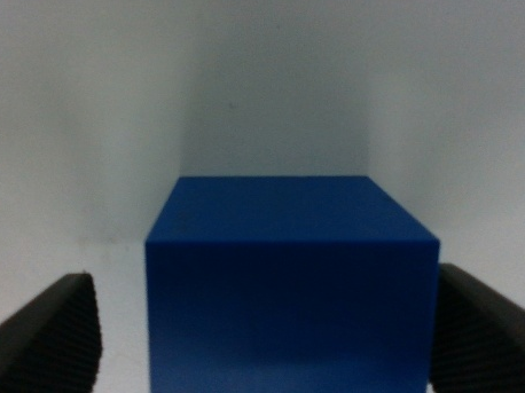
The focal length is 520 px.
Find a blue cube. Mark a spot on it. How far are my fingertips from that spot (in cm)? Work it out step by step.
Where the fingertips would meet: at (265, 329), depth: about 11.9 cm
Blue cube: at (291, 280), depth: about 9.9 cm
Ahead = object depth - fingertip depth = 9.9 - 11.9 = -2.0 cm
Right of the fingertips: about 0.4 cm
Down from the fingertips: about -1.5 cm
Total distance = sqrt(ahead^2 + right^2 + down^2) = sqrt((-2.0)^2 + 0.4^2 + (-1.5)^2) = 2.5 cm
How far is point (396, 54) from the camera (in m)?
0.130
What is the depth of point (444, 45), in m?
0.130
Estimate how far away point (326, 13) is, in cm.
12.7
